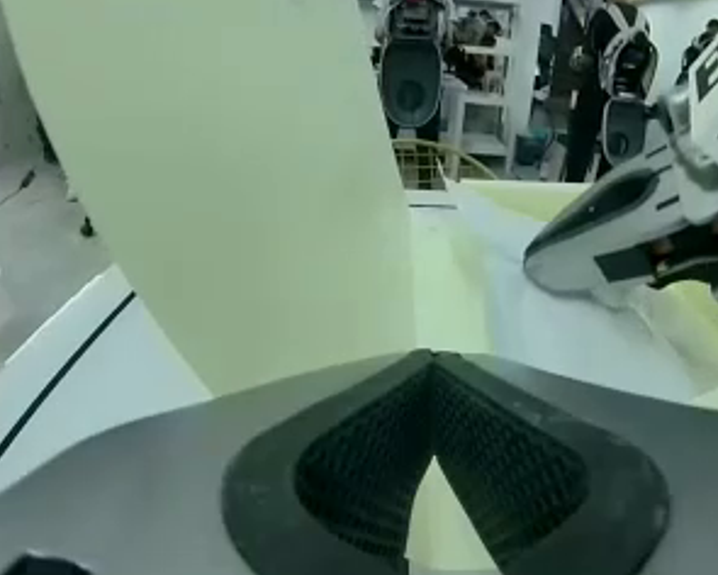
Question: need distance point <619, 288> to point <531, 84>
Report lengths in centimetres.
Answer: Close to 322.6 cm.

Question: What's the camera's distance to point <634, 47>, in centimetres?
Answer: 131.4 cm, roughly.

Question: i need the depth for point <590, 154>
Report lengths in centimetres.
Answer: Approximately 195.9 cm.

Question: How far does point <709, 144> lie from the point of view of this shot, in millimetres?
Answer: Maybe 90 mm.

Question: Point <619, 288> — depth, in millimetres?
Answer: Roughly 180 mm.

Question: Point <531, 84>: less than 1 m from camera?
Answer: Nope.

